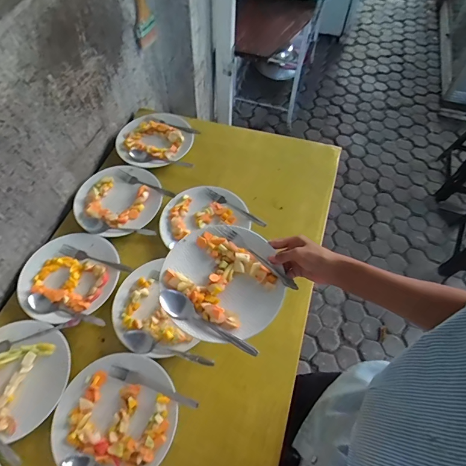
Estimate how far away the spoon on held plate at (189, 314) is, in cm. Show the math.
Edge pixels: (163, 288), (255, 356)
True size ≈ 17.2 cm
Apparent size = √((255 - 163)² + (356 - 288)²) = 114 px
Focal length ≈ 350 px
Depth = focal length · true size / apparent size = 350 · 17.2 / 114 = 52.8 cm
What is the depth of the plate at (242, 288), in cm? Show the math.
Edge pixels: (160, 270), (286, 291)
True size ≈ 20.8 cm
Apparent size = √((286 - 160)² + (291 - 270)²) = 128 px
Depth = focal length · true size / apparent size = 350 · 20.8 / 128 = 56.9 cm
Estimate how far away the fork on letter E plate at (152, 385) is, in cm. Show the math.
Edge pixels: (111, 369), (198, 404)
True size ≈ 16.6 cm
Apparent size = √((198 - 111)² + (404 - 369)²) = 94 px
Depth = focal length · true size / apparent size = 350 · 16.6 / 94 = 61.8 cm
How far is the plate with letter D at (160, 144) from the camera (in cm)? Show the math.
Edge pixels: (115, 140), (194, 140)
True size ≈ 21.4 cm
Apparent size = 194 - 115 = 79 px
Depth = focal length · true size / apparent size = 350 · 21.4 / 79 = 94.8 cm
